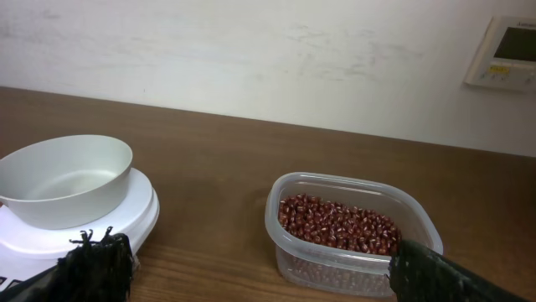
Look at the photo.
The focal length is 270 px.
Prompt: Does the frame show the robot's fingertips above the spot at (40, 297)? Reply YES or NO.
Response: YES.

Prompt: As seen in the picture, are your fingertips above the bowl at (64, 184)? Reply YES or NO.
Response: NO.

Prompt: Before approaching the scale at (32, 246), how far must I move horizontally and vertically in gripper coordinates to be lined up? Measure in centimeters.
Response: Left: 21.0 cm, then down: 10.8 cm.

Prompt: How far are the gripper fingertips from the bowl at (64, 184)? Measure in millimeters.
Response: 314 mm.

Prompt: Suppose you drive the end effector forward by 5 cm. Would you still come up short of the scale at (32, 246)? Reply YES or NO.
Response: YES.

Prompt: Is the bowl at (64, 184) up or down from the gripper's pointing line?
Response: Down.

